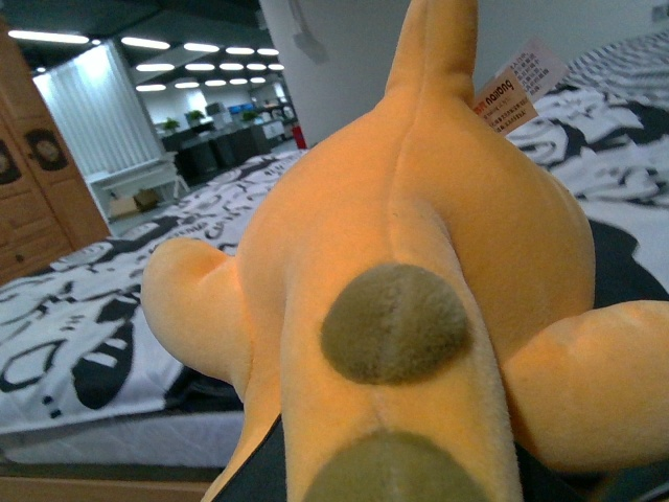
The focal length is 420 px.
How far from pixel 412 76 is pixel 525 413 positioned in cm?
11.1

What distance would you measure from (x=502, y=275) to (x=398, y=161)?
0.131 feet

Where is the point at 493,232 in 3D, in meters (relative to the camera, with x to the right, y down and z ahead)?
(0.041, -0.006, 0.106)

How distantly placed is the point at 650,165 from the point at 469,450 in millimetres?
451

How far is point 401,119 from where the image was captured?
12.9 cm

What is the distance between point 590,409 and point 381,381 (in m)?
0.057

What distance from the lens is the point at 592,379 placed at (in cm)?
9.4

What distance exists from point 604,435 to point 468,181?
68mm

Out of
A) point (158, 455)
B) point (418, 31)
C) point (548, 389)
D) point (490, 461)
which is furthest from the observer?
point (158, 455)

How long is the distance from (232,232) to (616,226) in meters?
0.570

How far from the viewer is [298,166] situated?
0.131 m

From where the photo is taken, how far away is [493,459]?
0.067 metres

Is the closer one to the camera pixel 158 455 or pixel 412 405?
pixel 412 405

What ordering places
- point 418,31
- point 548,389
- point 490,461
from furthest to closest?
point 418,31
point 548,389
point 490,461

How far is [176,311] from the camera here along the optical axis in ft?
0.490

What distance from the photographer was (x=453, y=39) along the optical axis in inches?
5.63

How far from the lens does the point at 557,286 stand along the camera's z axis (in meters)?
0.109

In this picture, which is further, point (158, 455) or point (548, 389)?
point (158, 455)

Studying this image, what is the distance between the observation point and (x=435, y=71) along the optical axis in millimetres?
143

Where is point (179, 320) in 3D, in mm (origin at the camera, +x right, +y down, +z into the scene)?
(-55, 23, 147)

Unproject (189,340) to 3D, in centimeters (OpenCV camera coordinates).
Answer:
(-5.0, 2.9, 14.3)

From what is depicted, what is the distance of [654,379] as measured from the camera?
92 millimetres

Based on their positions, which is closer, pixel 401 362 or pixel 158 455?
pixel 401 362
